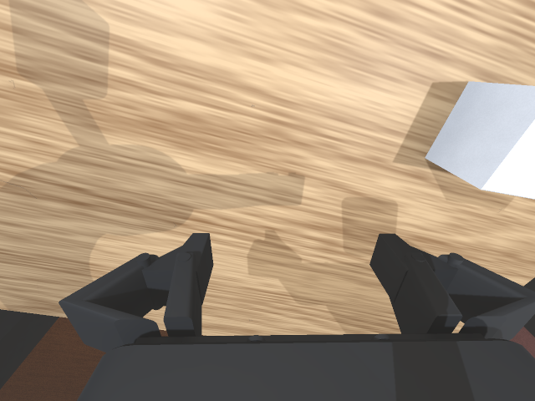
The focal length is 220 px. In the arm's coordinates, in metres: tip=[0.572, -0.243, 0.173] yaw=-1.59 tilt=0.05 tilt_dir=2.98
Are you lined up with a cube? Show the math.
Cube: pixel (491, 139)
Spot straight below the gripper: (282, 179)
Offset right in the image ≈ 0.110 m
Offset up in the image ≈ 0.044 m
Image right, in the arm's axes = (cos(yaw), sin(yaw)) = (cos(-1.59), sin(-1.59)) = (-0.019, -1.000)
Image up, in the arm's axes = (-sin(yaw), cos(yaw)) = (1.000, -0.019)
Move = offset right × image right + offset up × image up = 0.110 × (-0.019, -1.000) + 0.044 × (1.000, -0.019) = (0.042, -0.111) m
Target = tip + move = (0.572, -0.243) + (0.042, -0.111) = (0.614, -0.354) m
Length of the move = √(0.042² + (-0.111)²) = 0.119 m
Lined up (within 0.02 m)? 0.119 ≥ 0.02, so no
